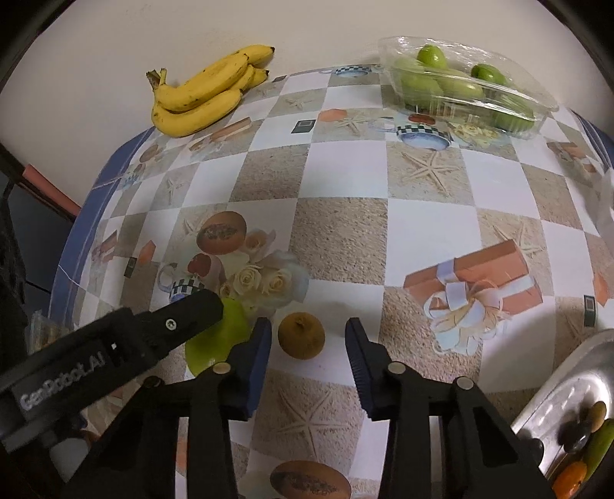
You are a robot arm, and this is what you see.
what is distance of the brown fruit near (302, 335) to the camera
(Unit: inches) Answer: I'd estimate 4.6 in.
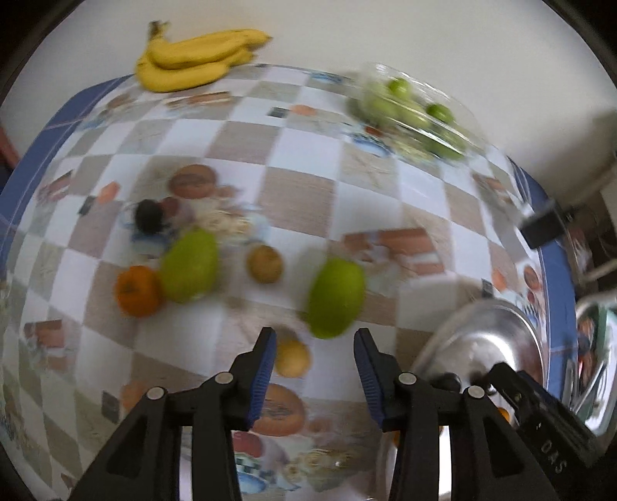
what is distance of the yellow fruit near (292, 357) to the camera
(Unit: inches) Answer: I'd estimate 5.4 in.
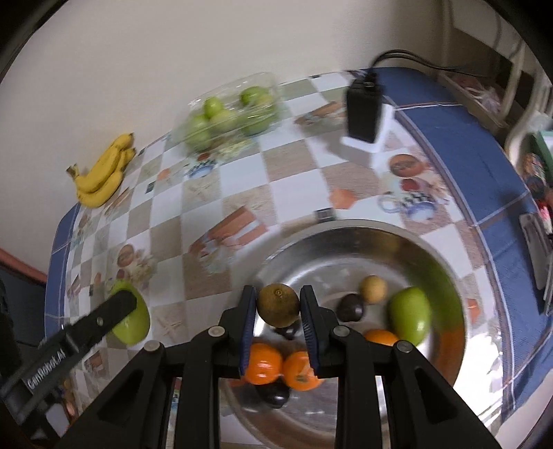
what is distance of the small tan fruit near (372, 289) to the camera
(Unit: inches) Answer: I'd estimate 6.5 in.
